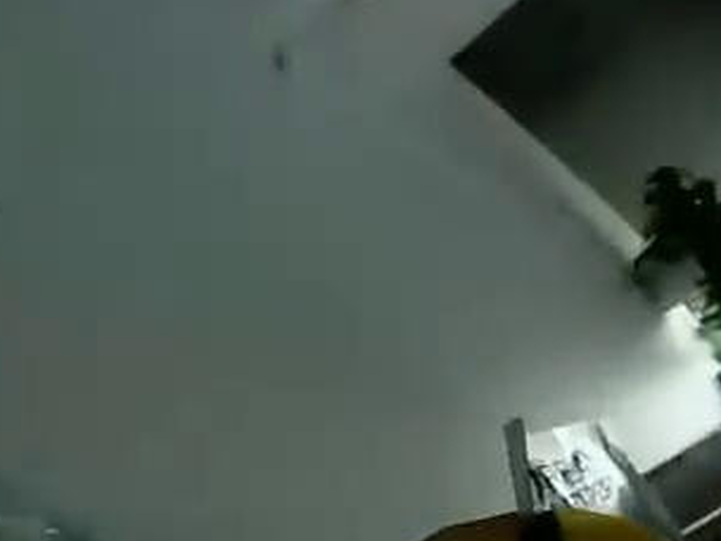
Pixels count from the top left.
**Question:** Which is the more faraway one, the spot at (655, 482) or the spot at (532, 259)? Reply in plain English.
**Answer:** The spot at (532, 259), it's more distant.

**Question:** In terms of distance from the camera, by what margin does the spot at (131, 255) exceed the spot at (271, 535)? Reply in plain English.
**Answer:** It's 3.6 cm deeper.

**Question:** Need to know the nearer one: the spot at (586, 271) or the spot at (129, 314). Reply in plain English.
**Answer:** That's the spot at (129, 314).

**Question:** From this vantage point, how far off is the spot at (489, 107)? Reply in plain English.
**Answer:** It's 102.6 cm away.

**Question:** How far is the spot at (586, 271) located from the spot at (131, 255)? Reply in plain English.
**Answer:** Around 59.8 cm, point to point.

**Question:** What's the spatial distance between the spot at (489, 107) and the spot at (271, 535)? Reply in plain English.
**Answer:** It comes to 103.5 cm.

